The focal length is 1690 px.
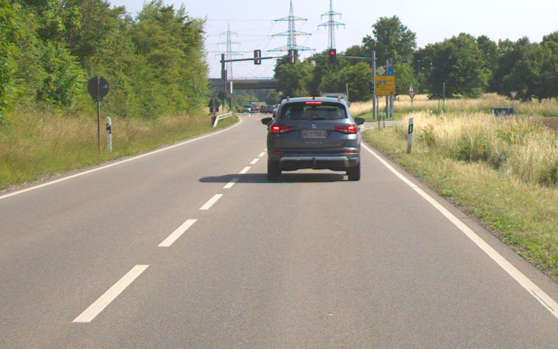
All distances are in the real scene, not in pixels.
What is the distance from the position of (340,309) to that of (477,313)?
3.22 feet

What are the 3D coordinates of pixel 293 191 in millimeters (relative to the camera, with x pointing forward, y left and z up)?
(27923, -233, -283)

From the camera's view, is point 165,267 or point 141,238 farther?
point 141,238

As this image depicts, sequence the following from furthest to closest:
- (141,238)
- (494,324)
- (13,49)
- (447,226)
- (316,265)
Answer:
(13,49), (447,226), (141,238), (316,265), (494,324)

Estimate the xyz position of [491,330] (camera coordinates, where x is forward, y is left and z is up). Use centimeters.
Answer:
(1127, -142, -104)

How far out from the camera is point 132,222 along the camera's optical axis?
818 inches

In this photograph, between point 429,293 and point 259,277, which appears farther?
point 259,277

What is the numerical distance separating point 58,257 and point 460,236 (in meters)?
4.71

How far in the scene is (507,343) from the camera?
1067 centimetres

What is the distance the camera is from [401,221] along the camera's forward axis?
21.1 metres

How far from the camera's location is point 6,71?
155ft

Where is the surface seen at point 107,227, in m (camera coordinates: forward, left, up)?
(19.90, 2.00, -0.62)

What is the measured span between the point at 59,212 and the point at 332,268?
8.10m

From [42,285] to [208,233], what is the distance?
17.0 feet

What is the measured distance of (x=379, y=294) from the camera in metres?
13.1

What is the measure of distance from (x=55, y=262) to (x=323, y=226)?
487 centimetres

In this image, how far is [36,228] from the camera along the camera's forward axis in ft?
64.4

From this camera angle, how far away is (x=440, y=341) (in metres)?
10.7

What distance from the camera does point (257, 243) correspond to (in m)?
17.9

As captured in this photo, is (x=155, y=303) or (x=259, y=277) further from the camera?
(x=259, y=277)

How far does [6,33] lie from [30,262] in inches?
1309

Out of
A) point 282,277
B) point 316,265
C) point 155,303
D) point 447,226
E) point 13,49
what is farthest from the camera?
point 13,49

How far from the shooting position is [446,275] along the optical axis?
1464cm
